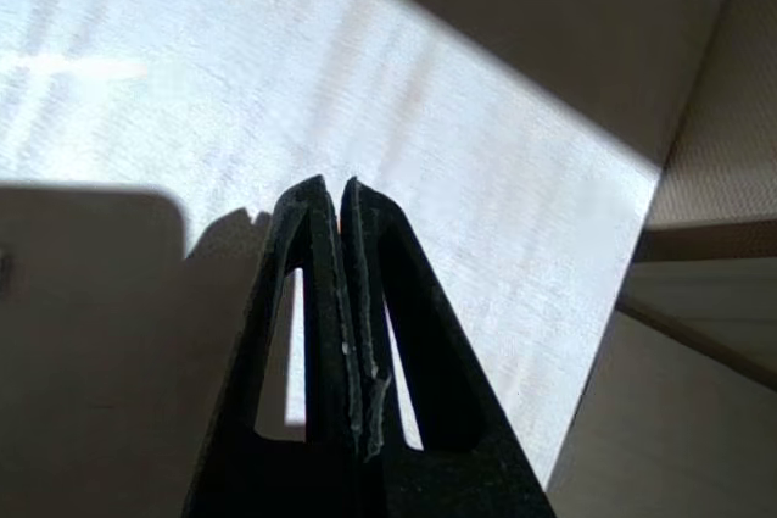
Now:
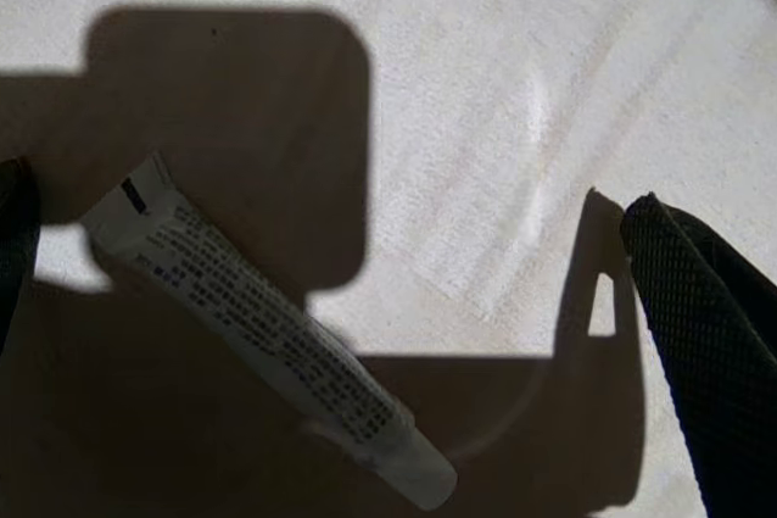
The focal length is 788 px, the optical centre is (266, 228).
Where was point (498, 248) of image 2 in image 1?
[12, 102]
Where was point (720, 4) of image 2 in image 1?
out of view
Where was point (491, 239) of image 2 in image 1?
[4, 95]
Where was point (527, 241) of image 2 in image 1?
[39, 94]
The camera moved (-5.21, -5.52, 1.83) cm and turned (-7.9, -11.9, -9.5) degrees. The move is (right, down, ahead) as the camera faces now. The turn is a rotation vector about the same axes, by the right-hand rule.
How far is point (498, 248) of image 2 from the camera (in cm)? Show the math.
Match in image 1: (12, 102)
Lens distortion: small
With the camera's turn undone = (12, 102) rotated by (7.9, 11.9, 9.5) degrees = (210, -32)
Shift in x = 210 − 498 = -288 px
Pixels from centre = 210 − 266 = -56 px
Depth = (focal length × move right − pixels from centre × move ahead) / shift = (788 × (-5.21) − (-56) × 1.83) / (-288) = (-4105.48 − (-102.48)) / (-288) = -4003 / (-288) = 13.9 cm
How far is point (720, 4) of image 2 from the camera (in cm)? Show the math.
Match in image 1: out of view, so can't triangulate
Depth ≈ 13.8 cm
